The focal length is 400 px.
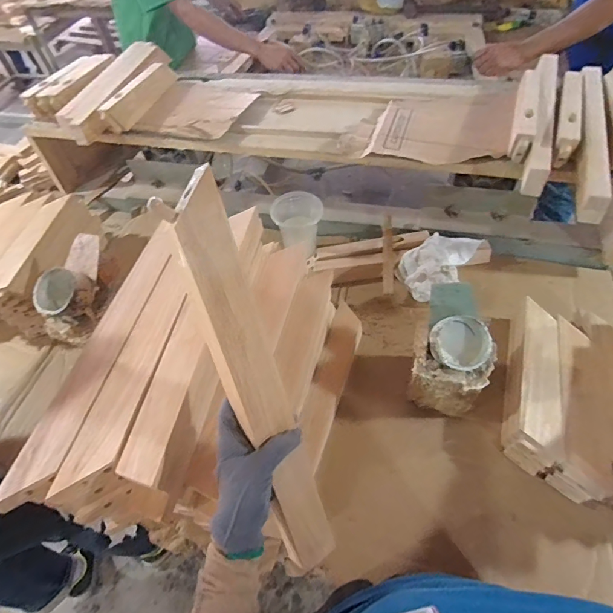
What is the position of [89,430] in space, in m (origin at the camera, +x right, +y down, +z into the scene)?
(-0.252, 0.144, 0.468)

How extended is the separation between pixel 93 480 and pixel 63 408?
3.68 inches

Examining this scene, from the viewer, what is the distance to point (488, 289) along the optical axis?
889 millimetres

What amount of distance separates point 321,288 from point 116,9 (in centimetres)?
137.7

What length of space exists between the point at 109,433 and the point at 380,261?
63.9 cm

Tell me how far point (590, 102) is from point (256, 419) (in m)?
0.83

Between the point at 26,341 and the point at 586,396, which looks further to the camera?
the point at 26,341

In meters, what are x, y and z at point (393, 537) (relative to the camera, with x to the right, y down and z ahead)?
(0.142, 0.376, 0.656)

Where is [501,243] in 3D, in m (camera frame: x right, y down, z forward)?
(0.463, -0.150, 0.957)

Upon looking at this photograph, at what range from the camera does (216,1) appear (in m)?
1.77

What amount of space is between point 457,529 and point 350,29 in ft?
5.56

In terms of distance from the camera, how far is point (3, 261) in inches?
33.02

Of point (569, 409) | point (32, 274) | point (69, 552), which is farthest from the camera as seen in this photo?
point (69, 552)

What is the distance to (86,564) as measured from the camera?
1.23 metres

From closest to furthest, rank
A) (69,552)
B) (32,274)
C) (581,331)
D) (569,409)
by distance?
(569,409)
(581,331)
(32,274)
(69,552)

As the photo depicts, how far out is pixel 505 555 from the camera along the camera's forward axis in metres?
0.62

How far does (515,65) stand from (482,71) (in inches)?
5.14

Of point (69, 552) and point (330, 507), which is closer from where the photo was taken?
point (330, 507)

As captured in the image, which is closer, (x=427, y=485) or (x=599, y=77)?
(x=427, y=485)

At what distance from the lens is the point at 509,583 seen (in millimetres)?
603

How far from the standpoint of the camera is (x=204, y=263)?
0.37m

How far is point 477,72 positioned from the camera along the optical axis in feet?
4.30

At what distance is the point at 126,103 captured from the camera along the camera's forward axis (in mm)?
950
